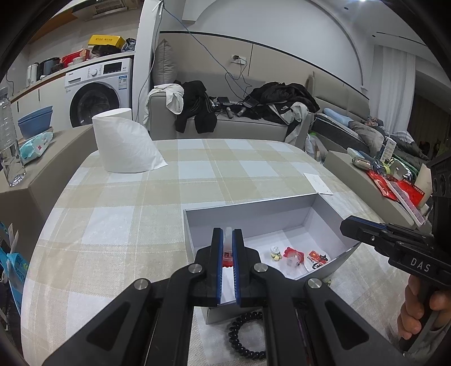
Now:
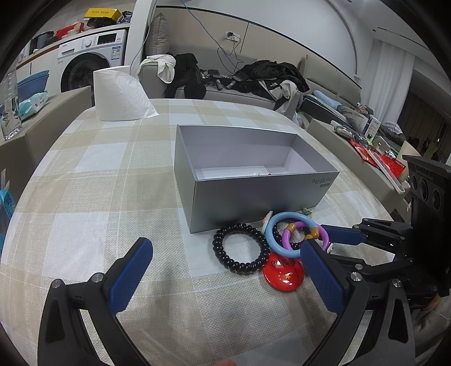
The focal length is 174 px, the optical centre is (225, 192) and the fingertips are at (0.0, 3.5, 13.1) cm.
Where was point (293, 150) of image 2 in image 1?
[314, 210]
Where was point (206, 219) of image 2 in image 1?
[222, 312]
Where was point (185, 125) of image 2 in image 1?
[191, 210]
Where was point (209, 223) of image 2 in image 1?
[225, 315]
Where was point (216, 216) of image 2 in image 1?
[231, 311]
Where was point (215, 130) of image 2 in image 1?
[226, 210]
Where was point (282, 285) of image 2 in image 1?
out of view
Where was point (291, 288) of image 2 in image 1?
out of view
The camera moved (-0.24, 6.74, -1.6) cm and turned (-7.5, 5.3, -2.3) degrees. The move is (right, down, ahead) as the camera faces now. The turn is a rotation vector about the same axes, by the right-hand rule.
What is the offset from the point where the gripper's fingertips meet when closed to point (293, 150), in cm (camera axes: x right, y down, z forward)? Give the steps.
Same point in image 1: (314, 210)
Lens distortion: too large to triangulate
Estimated depth ≈ 25.7 cm
Right of the camera ≈ 10.9 cm
Down from the camera ≈ -6.7 cm
Offset = (right, down, depth) − fingertips = (10.9, -6.7, 25.7) − (0.0, 3.5, 13.1) = (10.9, -10.2, 12.6) cm
Between the fingers? no
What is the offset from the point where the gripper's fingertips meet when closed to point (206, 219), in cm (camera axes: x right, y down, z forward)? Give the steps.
Same point in image 1: (222, 312)
Lens distortion: too large to triangulate
Estimated depth ≈ 14.9 cm
Right of the camera = (x − centre x) × depth ÷ focal length = (206 − 225) × 14.9 ÷ 174 = -1.6 cm
Down from the camera = (y − centre y) × depth ÷ focal length = (219 − 192) × 14.9 ÷ 174 = 2.3 cm
Offset = (right, down, depth) − fingertips = (-1.6, 2.3, 14.9) − (0.0, 3.5, 13.1) = (-1.6, -1.2, 1.8) cm
Between the fingers? no
